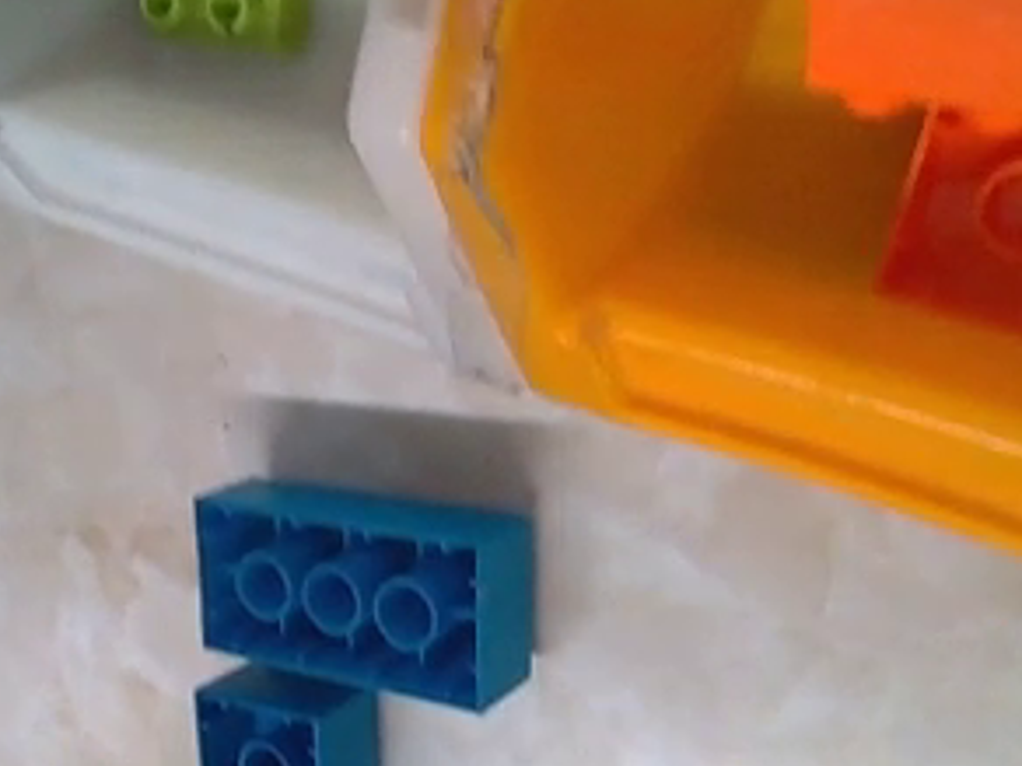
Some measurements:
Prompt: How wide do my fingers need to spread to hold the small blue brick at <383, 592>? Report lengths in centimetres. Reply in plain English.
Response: The span of the small blue brick at <383, 592> from edge to edge is 3.6 centimetres.

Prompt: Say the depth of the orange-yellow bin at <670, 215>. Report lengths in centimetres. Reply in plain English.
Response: The estimated depth of the orange-yellow bin at <670, 215> from the camera is 19.7 centimetres.

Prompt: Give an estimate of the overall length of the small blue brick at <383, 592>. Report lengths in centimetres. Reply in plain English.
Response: End to end, the small blue brick at <383, 592> spans about 6.7 centimetres.

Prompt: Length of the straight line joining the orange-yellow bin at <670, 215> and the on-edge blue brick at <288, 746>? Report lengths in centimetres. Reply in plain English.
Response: From the orange-yellow bin at <670, 215> to the on-edge blue brick at <288, 746> it is 13.3 centimetres.

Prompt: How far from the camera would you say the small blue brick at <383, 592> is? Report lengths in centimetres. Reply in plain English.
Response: The z-distance from the camera to the small blue brick at <383, 592> is 25.0 centimetres.

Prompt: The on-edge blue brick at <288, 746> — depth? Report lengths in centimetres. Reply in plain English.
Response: Along the camera's viewing axis, the on-edge blue brick at <288, 746> is 27.5 centimetres out.

